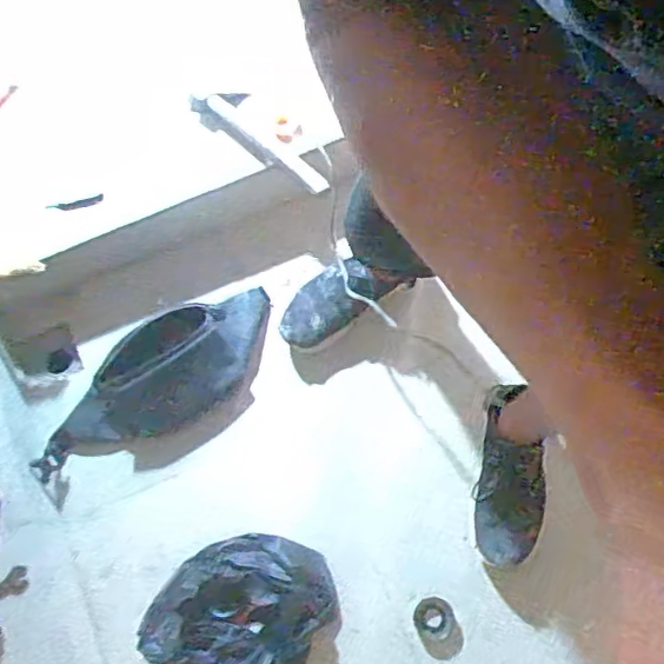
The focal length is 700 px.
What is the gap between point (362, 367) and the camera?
1.190 m

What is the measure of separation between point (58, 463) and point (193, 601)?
308mm

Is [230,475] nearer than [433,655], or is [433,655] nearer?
[433,655]

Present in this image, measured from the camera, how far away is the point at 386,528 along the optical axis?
3.665 feet

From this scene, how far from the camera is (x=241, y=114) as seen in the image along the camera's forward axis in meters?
1.257

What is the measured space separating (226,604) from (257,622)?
5.2 cm

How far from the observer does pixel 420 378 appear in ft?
3.932

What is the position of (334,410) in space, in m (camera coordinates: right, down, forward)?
(0.005, 0.130, 1.167)

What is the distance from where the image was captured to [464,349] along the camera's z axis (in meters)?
1.198

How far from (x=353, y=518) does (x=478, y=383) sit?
0.306 meters

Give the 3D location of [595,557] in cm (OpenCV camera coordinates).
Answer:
(39.9, 34.2, 106.3)

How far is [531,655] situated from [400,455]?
352 millimetres

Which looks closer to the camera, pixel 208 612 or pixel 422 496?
pixel 208 612

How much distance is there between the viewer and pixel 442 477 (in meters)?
1.140

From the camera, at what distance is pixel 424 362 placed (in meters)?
1.200

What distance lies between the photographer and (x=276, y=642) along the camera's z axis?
3.359 feet

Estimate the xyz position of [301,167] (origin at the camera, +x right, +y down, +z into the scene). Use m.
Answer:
(-0.054, -0.294, 1.257)

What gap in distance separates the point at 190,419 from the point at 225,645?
14.05 inches

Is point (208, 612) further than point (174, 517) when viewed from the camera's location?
No

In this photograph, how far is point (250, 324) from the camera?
1237 mm

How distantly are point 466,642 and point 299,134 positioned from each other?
885mm
